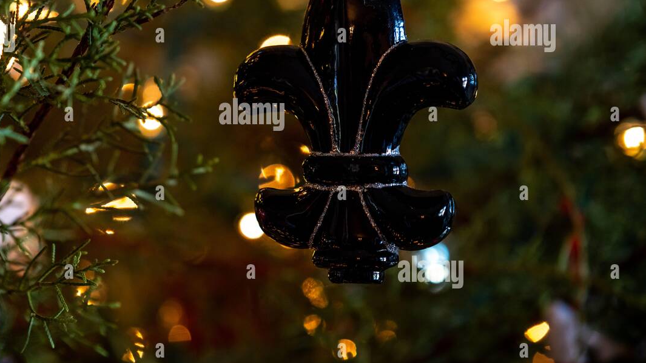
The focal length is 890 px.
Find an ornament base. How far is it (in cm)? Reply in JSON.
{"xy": [355, 265], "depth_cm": 27.9}
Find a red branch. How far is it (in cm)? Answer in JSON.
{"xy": [79, 49], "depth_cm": 27.1}
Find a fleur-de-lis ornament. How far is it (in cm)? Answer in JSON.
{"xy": [354, 120], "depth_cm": 28.1}
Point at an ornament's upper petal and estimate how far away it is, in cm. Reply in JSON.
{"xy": [350, 30], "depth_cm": 27.8}
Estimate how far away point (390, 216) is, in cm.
27.7
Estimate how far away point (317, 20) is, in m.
0.283
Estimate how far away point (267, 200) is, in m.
0.291
